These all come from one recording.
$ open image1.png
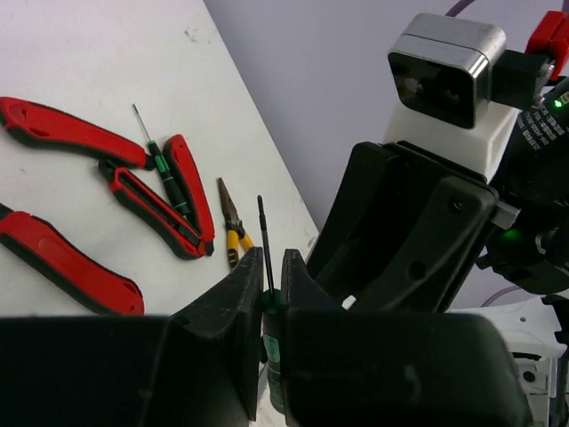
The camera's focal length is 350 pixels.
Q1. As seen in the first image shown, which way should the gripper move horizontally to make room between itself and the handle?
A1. Right

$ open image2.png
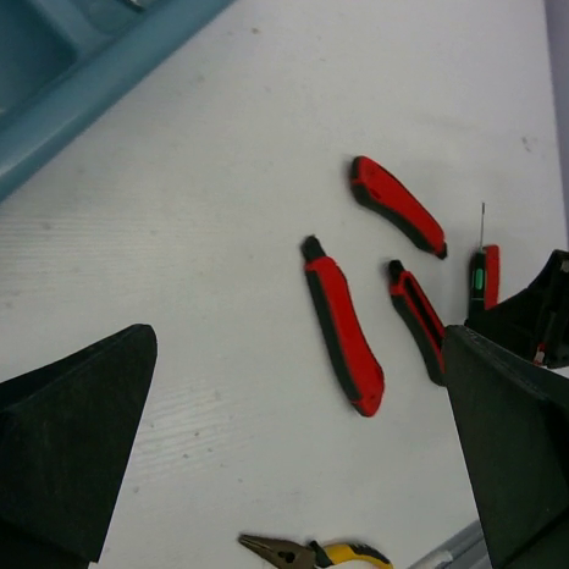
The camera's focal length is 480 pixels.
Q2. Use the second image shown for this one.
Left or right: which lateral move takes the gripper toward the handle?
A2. Right

